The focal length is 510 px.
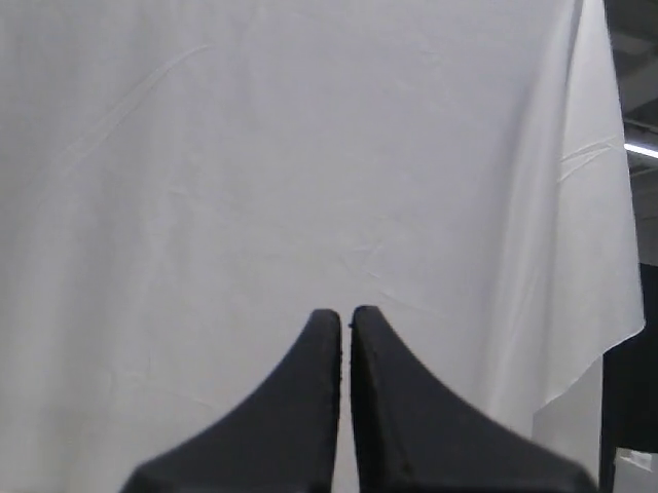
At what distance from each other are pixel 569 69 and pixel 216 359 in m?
0.62

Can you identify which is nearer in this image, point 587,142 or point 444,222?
point 587,142

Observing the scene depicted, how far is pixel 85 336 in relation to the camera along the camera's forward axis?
693mm

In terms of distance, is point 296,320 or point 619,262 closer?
point 619,262

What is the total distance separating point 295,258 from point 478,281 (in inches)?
10.52

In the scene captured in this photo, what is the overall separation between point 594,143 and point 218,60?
52.9cm

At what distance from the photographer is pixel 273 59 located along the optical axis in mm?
769

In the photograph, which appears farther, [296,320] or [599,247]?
[296,320]

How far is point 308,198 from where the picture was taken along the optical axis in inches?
29.75

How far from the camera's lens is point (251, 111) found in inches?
29.81

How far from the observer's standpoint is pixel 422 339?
0.74 meters

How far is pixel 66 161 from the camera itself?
71.1 cm

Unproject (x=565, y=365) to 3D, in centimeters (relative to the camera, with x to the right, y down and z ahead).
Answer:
(28.6, 16.6, 61.3)

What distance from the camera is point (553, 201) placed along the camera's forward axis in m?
0.66

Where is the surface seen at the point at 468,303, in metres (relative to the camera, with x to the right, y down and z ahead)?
(0.203, 0.111, 0.735)

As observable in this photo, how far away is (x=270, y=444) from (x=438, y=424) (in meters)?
0.02

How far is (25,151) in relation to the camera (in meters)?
0.70

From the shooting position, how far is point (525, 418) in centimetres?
64.3

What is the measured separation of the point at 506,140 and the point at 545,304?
0.24 metres

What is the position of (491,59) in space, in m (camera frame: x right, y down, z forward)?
(0.237, -0.243, 0.738)

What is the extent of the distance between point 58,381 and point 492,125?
2.292ft
